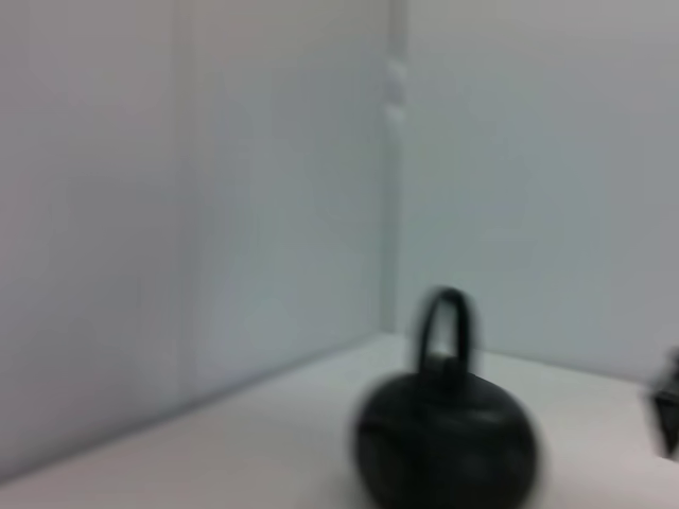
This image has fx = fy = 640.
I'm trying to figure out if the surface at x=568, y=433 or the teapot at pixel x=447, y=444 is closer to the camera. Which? The teapot at pixel x=447, y=444.
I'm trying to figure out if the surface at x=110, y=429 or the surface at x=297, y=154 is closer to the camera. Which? The surface at x=110, y=429.
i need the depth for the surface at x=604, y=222 807 mm.
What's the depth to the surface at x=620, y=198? 795 mm.
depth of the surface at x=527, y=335 867 mm.
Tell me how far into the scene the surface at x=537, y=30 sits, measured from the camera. 813 mm.
